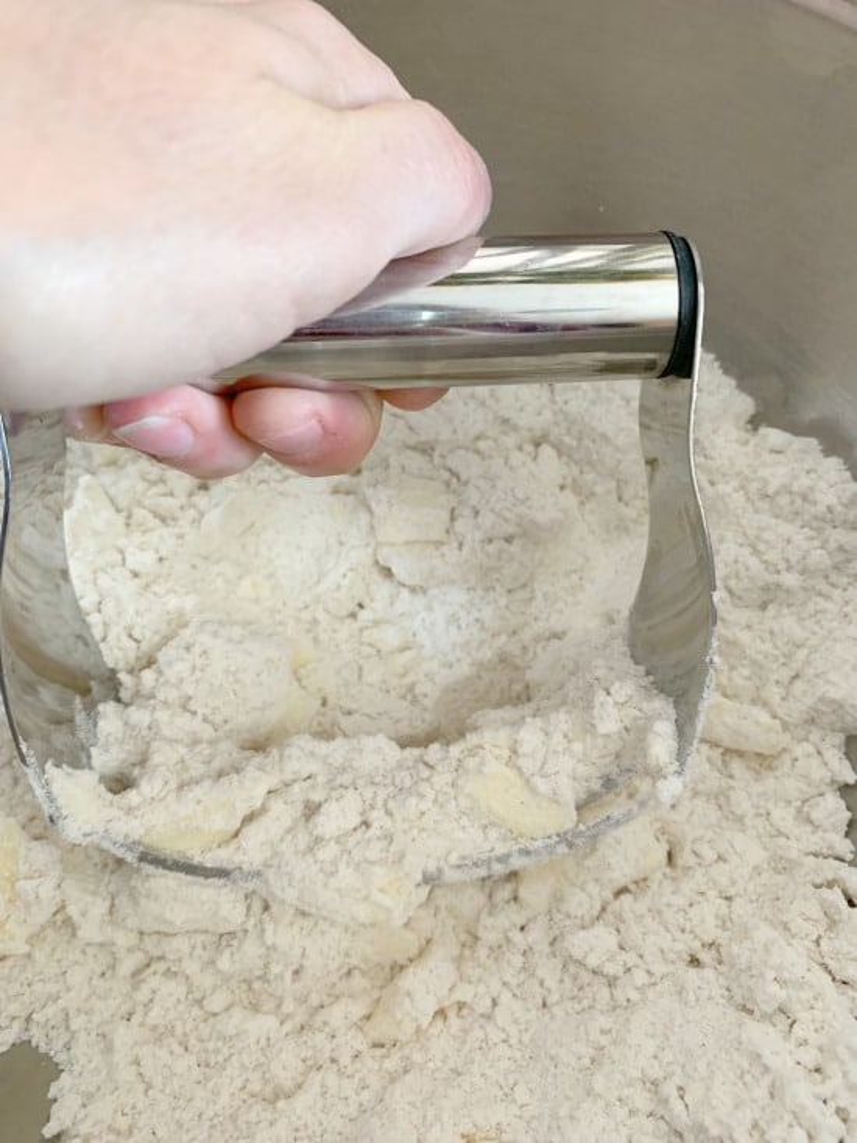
**How long is the black rubber ring at (684, 309) at its longest point? (Unit: centimeters)**
2.6 cm

**what is distance of the black rubber ring at (684, 309) to the camera
(Unit: centimeters)**
31.0 cm

